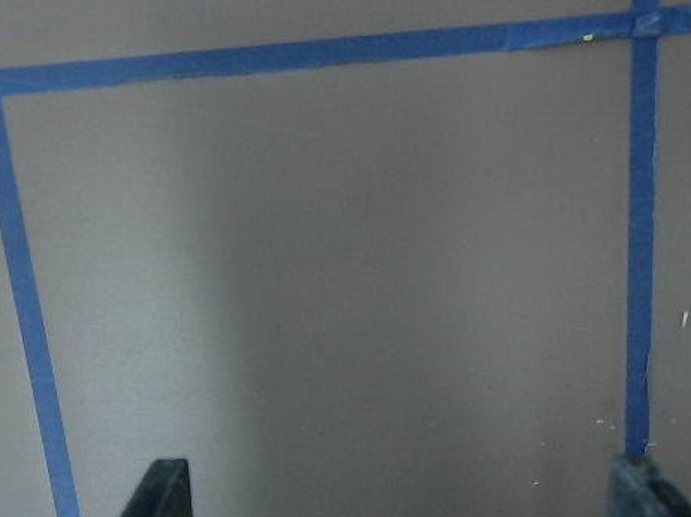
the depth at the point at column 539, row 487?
287mm
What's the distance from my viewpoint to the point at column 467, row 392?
281mm
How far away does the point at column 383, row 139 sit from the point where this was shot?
265mm
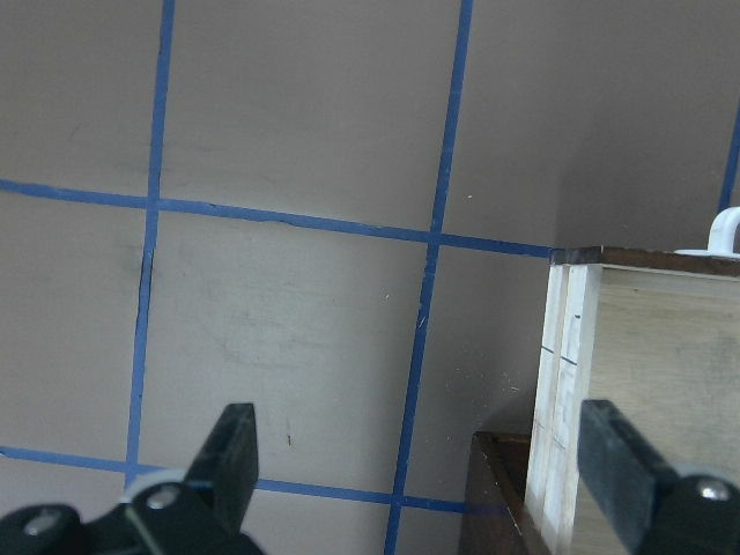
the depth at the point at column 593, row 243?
458mm
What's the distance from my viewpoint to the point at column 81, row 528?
95mm
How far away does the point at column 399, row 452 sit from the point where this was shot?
478mm
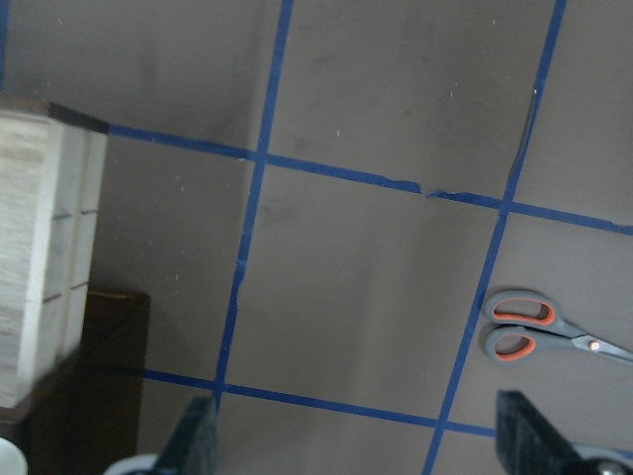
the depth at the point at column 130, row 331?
423mm
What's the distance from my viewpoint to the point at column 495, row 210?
453mm
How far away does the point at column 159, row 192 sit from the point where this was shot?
441mm
